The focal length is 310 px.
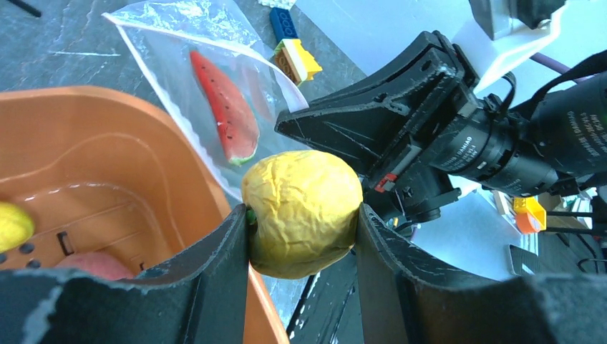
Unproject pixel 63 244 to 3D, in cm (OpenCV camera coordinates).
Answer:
(-22.1, 6.5, 27.6)

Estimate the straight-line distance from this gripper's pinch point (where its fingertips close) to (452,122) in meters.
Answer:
0.107

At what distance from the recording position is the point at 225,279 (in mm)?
87

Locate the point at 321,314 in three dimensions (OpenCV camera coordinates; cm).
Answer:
(1.7, 19.1, 41.7)

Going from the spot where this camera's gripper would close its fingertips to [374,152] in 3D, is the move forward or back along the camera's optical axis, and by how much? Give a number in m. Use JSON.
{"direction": "forward", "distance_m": 0.081}

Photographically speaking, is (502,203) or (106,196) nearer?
(106,196)

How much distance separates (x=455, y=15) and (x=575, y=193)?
0.430m

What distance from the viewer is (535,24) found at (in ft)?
0.517

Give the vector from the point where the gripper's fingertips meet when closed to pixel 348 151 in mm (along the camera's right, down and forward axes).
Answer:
(32, -35, 88)

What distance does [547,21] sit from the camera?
15.6 cm

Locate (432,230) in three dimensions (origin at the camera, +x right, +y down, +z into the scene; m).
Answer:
(0.244, 0.113, 0.607)

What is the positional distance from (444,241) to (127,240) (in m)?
0.551

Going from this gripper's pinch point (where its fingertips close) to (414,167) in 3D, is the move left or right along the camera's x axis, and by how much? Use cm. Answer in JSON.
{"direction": "right", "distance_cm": 7.6}

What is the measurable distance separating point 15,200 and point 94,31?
224 millimetres

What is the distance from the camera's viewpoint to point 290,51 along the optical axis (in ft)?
1.656

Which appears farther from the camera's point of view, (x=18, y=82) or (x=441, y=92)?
(x=18, y=82)

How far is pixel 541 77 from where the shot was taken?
59.8 centimetres

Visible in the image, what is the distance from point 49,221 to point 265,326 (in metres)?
0.223

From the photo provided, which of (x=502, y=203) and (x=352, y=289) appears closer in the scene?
(x=352, y=289)

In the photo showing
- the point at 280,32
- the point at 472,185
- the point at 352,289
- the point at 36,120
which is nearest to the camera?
the point at 36,120

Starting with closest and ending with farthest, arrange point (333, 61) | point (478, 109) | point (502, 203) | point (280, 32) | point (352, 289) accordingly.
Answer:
point (478, 109) < point (352, 289) < point (280, 32) < point (333, 61) < point (502, 203)

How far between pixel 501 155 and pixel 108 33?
0.451m

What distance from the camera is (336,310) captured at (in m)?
0.431

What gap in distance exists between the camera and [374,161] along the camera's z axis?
23.4 cm

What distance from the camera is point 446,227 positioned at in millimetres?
633

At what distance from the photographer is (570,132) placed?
18.1cm
